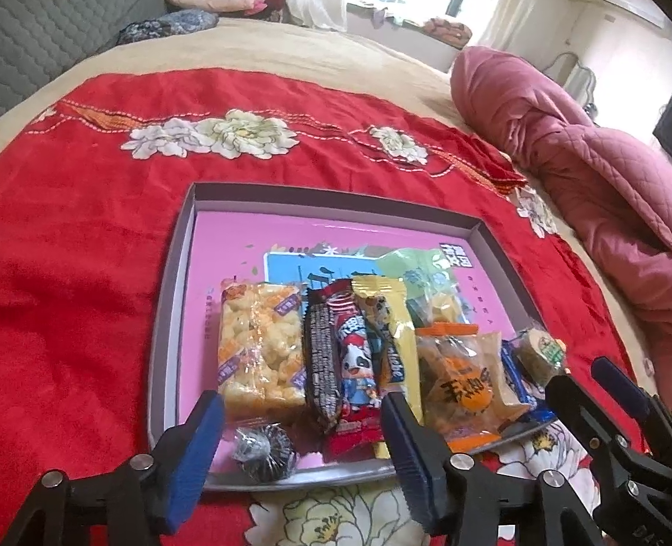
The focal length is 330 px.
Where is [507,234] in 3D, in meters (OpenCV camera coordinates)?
(0.226, -0.056, 0.389)

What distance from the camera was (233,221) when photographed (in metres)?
0.262

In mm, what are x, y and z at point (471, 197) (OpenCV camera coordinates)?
(191, -109, 424)

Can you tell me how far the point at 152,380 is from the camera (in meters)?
0.131

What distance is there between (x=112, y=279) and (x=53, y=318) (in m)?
0.051

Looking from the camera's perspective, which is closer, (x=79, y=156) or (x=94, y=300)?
(x=94, y=300)

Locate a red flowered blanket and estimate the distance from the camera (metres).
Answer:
[48, 289], 0.154 metres

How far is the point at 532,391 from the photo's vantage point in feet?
0.661

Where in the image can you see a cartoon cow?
(356, 365)

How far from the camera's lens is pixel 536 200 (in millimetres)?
487

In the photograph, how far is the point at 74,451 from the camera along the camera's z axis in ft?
0.360

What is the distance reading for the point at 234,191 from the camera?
0.261 m

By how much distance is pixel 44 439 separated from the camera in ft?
0.335

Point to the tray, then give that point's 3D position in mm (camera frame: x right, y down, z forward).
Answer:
[164, 353], at (-91, 41, 153)

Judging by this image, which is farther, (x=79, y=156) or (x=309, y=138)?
(x=309, y=138)

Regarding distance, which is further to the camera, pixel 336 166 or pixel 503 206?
pixel 503 206

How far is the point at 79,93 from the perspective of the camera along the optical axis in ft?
1.136

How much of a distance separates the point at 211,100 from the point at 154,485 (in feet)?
1.593

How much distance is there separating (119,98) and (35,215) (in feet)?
0.920

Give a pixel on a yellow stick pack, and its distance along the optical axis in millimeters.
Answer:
(389, 331), 184 millimeters

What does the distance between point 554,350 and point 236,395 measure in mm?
224
